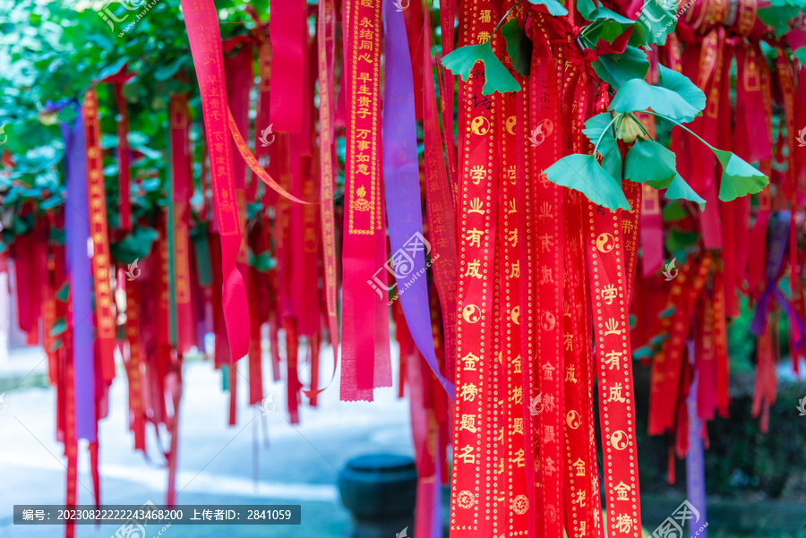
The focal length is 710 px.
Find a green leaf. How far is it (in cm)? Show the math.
Pixel: (662, 97)
Edge pixels: (615, 96), (705, 98)
Apparent size = √((705 - 615)² + (98 - 96)²) = 90 px
Real size ≈ 7.0 cm
Distance = focal length × real size / apparent size = 710 × 7.0 / 90 = 55.2 cm
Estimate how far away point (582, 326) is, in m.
0.65
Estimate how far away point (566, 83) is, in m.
0.65
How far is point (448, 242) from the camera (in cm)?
67.3
